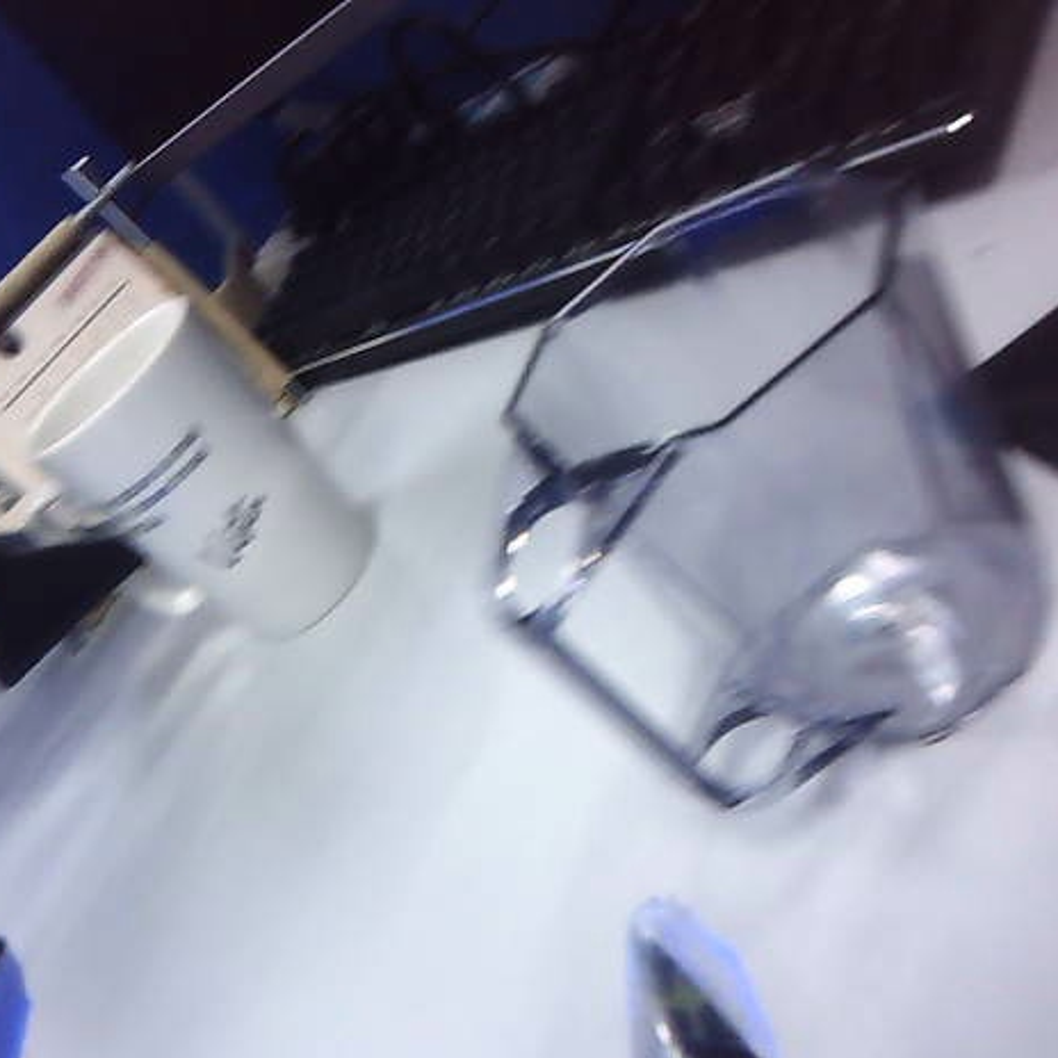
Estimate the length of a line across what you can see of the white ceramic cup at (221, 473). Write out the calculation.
True size ≈ 7.2 cm
Edges: (137, 546), (281, 422)
Apparent size = √((281 - 137)² + (546 - 422)²) = 190 px
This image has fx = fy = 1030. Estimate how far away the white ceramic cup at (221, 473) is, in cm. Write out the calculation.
Depth = focal length × true size / apparent size = 1030 × 7.2 / 190 = 39.0 cm
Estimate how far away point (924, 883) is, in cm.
20.2
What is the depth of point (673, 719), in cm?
26.9
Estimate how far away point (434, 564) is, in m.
0.394
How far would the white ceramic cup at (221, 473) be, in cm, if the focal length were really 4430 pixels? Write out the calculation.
Depth = focal length × true size / apparent size = 4430 × 7.2 / 190 = 167.9 cm
